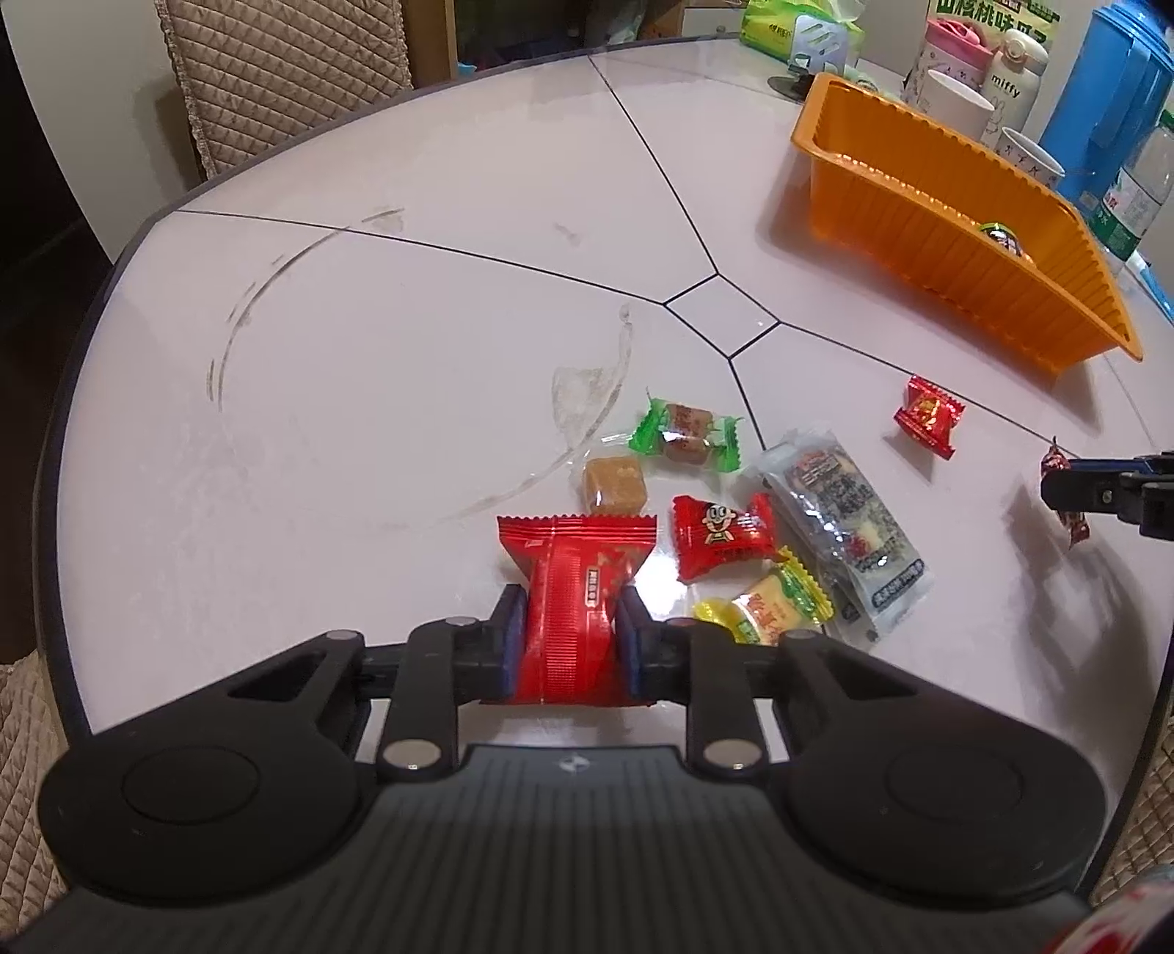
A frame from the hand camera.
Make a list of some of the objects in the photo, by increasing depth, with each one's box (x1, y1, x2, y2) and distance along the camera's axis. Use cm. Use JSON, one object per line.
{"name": "yellow wrapped candy", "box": [692, 547, 834, 646], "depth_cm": 18.1}
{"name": "clear plastic snack packet", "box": [751, 430, 930, 636], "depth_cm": 19.2}
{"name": "brown candy cube", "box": [583, 456, 647, 516], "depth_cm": 20.0}
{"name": "clear plastic snack packet", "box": [572, 434, 647, 516], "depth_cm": 20.1}
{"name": "green wrapped candy", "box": [628, 398, 740, 473], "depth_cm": 21.0}
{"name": "brown candy cube", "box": [663, 403, 714, 465], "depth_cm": 21.1}
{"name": "orange plastic basket", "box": [792, 73, 1142, 374], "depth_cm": 23.2}
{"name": "white cup", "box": [916, 71, 994, 141], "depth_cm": 36.5}
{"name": "beige quilted chair", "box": [156, 0, 412, 177], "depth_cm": 65.0}

